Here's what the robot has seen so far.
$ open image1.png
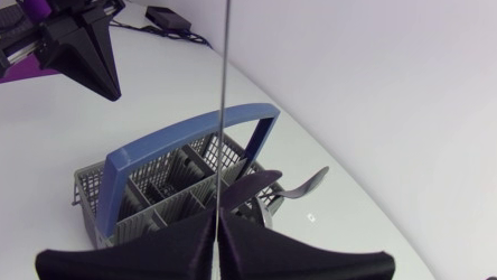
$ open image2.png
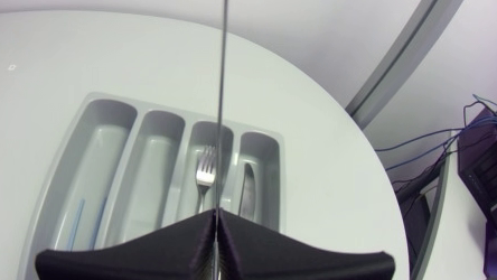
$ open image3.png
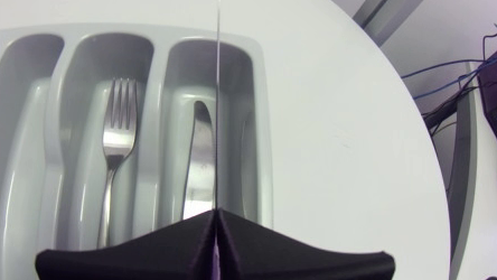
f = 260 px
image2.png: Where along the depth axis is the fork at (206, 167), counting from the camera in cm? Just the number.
34.5
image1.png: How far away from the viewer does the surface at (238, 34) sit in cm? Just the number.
90.3
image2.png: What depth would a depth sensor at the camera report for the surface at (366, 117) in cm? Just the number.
53.8
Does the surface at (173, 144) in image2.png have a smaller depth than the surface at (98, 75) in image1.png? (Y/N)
N
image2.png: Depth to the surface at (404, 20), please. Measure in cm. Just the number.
59.0
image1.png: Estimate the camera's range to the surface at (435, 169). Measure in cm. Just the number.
53.5
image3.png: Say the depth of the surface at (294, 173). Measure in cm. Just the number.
20.9
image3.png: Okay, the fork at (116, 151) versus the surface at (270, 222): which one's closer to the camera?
surface at (270, 222)
